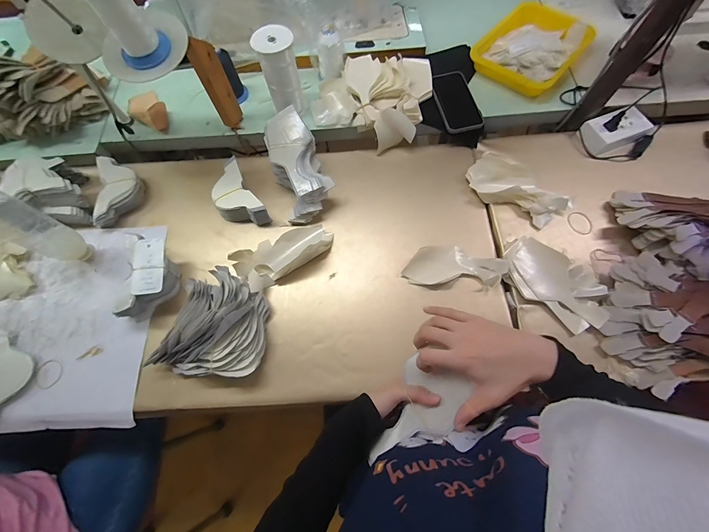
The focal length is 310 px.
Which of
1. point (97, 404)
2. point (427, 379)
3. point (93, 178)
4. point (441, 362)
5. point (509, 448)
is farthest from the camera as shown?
point (93, 178)

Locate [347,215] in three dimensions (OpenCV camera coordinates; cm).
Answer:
(-1.5, -10.4, 64.0)

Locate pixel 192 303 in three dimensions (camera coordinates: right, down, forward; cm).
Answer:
(-27.5, 6.3, 52.1)

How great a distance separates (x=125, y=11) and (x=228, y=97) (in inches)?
9.52

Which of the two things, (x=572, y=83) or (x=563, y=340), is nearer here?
(x=563, y=340)

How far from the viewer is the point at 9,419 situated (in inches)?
20.53

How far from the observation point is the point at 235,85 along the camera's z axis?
699 millimetres

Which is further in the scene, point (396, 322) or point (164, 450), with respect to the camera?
point (164, 450)

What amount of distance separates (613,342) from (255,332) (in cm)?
60.2

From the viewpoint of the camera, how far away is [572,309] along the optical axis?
538 millimetres

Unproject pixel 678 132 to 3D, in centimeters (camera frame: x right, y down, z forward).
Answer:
(69.1, -28.5, 65.9)

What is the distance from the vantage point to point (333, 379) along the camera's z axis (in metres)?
0.54

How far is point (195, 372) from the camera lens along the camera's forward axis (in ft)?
1.68

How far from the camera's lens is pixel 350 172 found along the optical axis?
67.4cm

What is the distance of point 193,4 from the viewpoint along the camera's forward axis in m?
0.67

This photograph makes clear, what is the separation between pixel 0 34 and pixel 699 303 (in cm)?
170.1

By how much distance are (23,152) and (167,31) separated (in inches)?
20.14

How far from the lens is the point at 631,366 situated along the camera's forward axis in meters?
0.50

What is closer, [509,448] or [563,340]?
[509,448]

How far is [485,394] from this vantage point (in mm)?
344

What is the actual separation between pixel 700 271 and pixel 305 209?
719mm

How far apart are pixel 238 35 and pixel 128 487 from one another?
39.05 inches

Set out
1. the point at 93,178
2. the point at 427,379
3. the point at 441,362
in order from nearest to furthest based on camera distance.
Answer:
the point at 441,362 → the point at 427,379 → the point at 93,178
